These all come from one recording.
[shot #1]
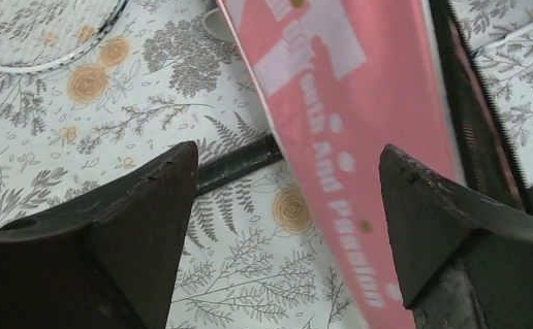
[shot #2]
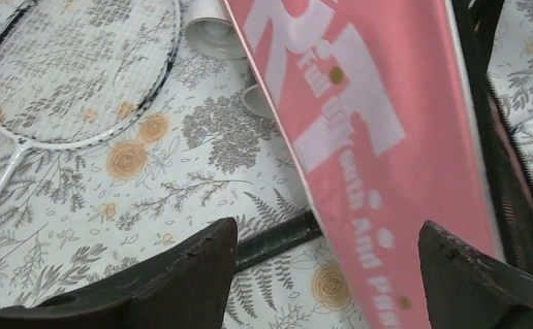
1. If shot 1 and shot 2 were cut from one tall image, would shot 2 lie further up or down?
up
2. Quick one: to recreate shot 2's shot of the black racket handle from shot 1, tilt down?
no
